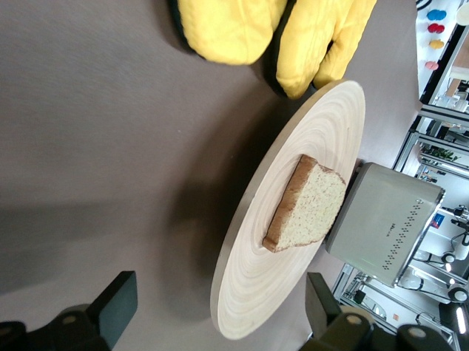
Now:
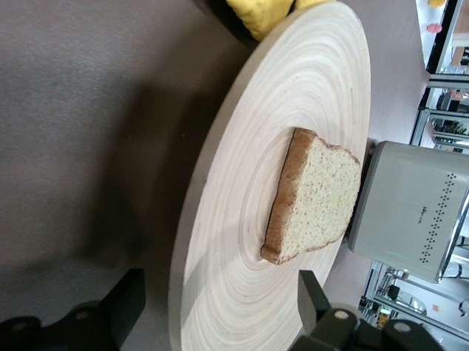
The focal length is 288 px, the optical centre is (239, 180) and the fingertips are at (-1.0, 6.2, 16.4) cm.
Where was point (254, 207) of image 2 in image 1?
[265, 209]
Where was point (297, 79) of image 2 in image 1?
[312, 123]
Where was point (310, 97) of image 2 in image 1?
[317, 134]
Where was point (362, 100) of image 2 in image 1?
[355, 136]
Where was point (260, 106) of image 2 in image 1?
[284, 144]
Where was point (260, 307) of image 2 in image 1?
[256, 281]
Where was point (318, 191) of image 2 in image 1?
[311, 202]
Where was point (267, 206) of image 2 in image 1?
[273, 209]
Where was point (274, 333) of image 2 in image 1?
[262, 303]
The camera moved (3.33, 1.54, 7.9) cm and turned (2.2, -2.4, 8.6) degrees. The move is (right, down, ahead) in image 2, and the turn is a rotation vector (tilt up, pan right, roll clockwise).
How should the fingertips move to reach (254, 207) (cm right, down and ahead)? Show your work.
In image 1: (265, 209)
Lens distortion: small
Without the rotation = (265, 209) rotated by (-2.2, 2.4, -8.6) degrees = (282, 215)
Parallax in x = 282 - 254 = 28 px
Pixels from centre = 282 - 239 = 43 px
Depth = (focal length × move right - pixels from centre × move ahead) / parallax = (288 × 3.33 - 43 × 7.9) / 28 = (959.04 - 339.7) / 28 = 619.34 / 28 = 22.1 cm
Right of the camera = (x - centre x) × depth / focal length = (254 - 239) × 22.1 / 288 = 1.2 cm
Down from the camera = (y - centre y) × depth / focal length = (207 - 180) × 22.1 / 288 = 2.1 cm
From the fingertips = (right, down, depth) - fingertips = (1.2, 2.1, 22.1) - (-1.0, 6.2, 16.4) = (2.2, -4.1, 5.7) cm
Between the fingers? no
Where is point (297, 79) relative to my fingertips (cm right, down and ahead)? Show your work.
In image 1: (312, 123)
Lens distortion: small
Without the rotation = (312, 123) rotated by (-2.2, 2.4, -8.6) degrees = (316, 123)
Parallax in y = 123 - 79 = 44 px
Pixels from centre = 123 - 180 = -57 px
Depth = (focal length × move down - pixels from centre × move ahead) / parallax = (288 × 1.54 - (-57) × 7.9) / 44 = (443.52 - (-450.3)) / 44 = 893.82 / 44 = 20.3 cm
Right of the camera = (x - centre x) × depth / focal length = (297 - 239) × 20.3 / 288 = 4.1 cm
Down from the camera = (y - centre y) × depth / focal length = (79 - 180) × 20.3 / 288 = -7.1 cm
From the fingertips = (right, down, depth) - fingertips = (4.1, -7.1, 20.3) - (-1.0, 6.2, 16.4) = (5.1, -13.3, 3.9) cm
Between the fingers? no
